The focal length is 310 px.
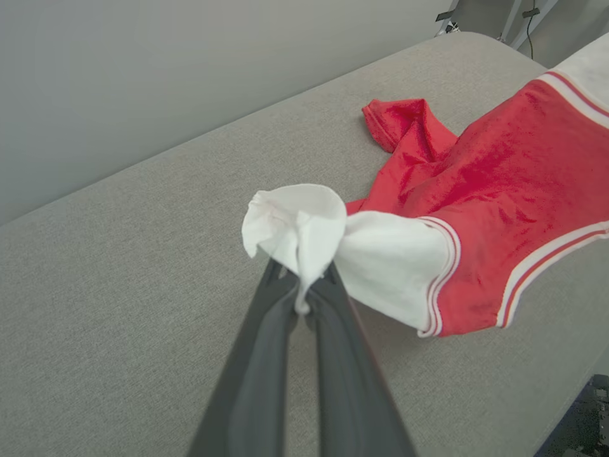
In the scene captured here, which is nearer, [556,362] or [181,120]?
[556,362]

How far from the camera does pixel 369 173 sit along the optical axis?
0.382 meters

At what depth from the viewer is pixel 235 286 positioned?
11.70 inches

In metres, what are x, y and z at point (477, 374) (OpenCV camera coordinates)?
(0.156, 0.132, 0.288)

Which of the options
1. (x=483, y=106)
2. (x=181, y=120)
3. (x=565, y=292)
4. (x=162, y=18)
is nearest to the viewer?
(x=565, y=292)

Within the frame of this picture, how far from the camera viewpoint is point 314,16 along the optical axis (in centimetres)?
55.0

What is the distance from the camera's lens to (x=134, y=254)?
30.4 cm

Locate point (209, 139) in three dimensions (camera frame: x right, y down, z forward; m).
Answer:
(-0.126, -0.118, 0.400)

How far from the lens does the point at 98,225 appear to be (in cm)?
32.2

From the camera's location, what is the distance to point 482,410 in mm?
275

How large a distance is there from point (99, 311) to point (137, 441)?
0.115 metres

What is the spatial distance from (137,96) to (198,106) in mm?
111

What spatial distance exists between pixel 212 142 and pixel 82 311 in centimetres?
24.2

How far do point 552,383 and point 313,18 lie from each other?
24.76 inches

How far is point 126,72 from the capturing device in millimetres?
446

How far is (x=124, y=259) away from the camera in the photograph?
11.84 inches

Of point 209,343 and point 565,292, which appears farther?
point 565,292

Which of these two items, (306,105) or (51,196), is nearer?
(306,105)

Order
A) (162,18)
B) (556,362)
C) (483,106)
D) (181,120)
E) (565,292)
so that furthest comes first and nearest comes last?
(181,120) → (483,106) → (162,18) → (565,292) → (556,362)

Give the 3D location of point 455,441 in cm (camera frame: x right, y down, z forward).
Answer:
(12.4, 17.6, 26.1)

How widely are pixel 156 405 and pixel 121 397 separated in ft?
0.098

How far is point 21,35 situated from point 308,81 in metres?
0.489

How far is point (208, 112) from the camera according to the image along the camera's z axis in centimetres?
58.3
